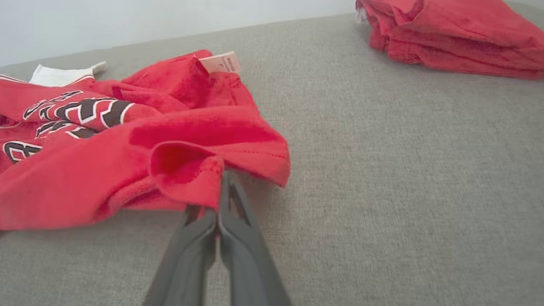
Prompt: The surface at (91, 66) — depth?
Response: From the lens, the surface at (91, 66) is about 40.4cm away.

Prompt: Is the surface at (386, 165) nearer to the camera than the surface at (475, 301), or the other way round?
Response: Comparing the surface at (475, 301) and the surface at (386, 165), the smaller distance from the camera belongs to the surface at (475, 301).

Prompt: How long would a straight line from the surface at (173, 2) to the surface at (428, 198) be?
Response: The estimated distance from the surface at (428, 198) to the surface at (173, 2) is 59.0cm.

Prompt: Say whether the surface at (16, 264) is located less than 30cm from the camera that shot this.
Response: yes

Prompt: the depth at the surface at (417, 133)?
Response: Seen from the camera, the surface at (417, 133) lies at a depth of 24.6cm.

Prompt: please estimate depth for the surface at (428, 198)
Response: The camera is separated from the surface at (428, 198) by 20.6cm.

